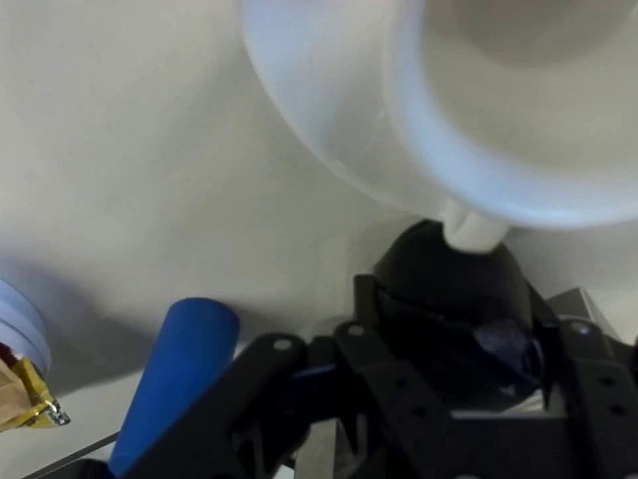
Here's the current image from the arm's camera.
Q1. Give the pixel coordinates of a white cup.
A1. (576,100)

